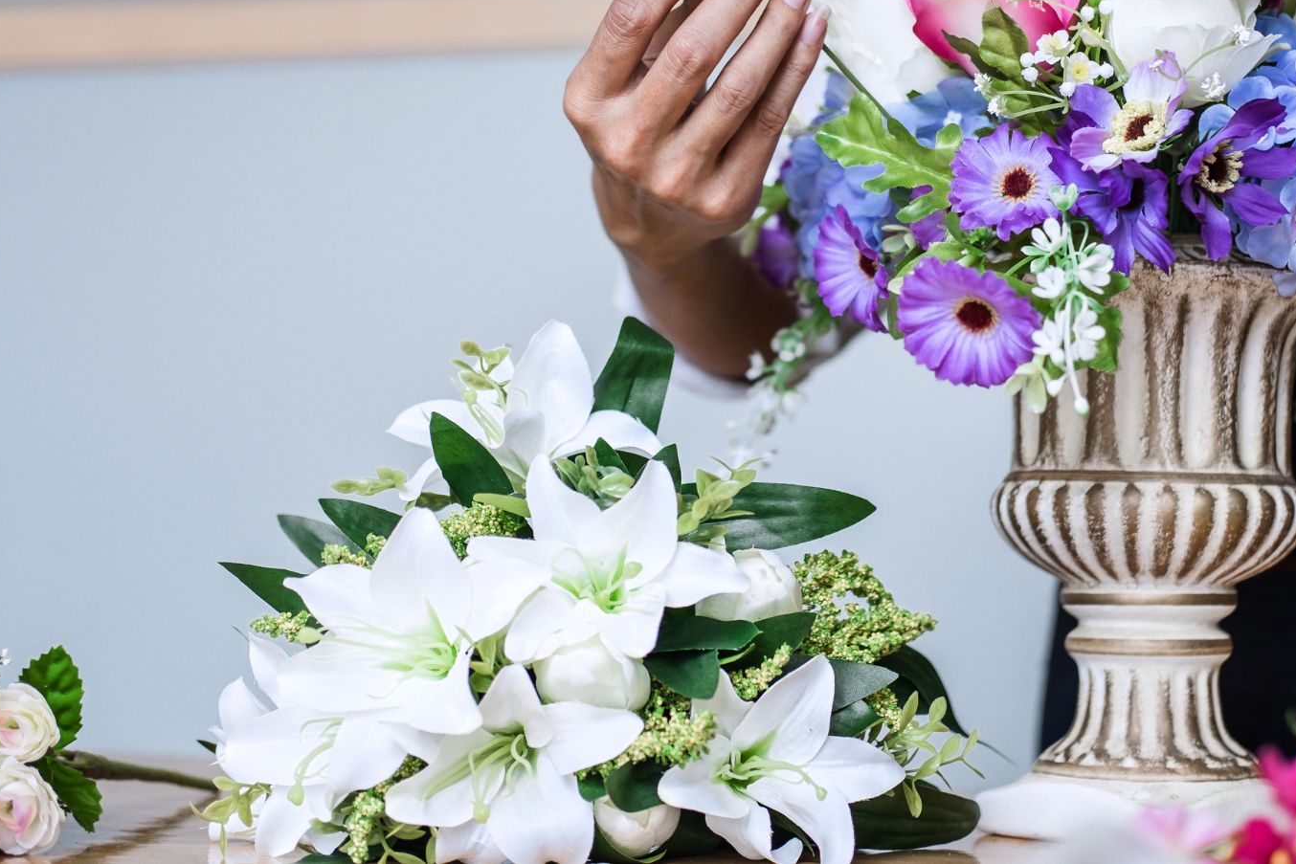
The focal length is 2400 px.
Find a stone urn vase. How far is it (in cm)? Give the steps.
Location: (1159, 541)
Endpoints: (1099, 819), (1214, 263)
Span in pixels = sqrt((1214 - 1099)**2 + (819 - 263)**2) = 568 px
True span ~ 24.2 cm
Depth = focal length * true span / span in pixels = 2400 * 24.2 / 568 = 102.3 cm
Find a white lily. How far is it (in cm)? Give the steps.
Location: (601, 566)
Endpoints: (474, 566), (728, 556)
Span in pixels = sqrt((728 - 474)**2 + (566 - 556)**2) = 254 px
True span ~ 9.3 cm
Depth = focal length * true span / span in pixels = 2400 * 9.3 / 254 = 87.9 cm
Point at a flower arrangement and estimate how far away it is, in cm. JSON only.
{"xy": [1157, 161], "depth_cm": 99.2}
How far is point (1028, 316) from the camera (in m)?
0.955
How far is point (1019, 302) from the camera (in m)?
0.951
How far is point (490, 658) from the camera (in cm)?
87.0
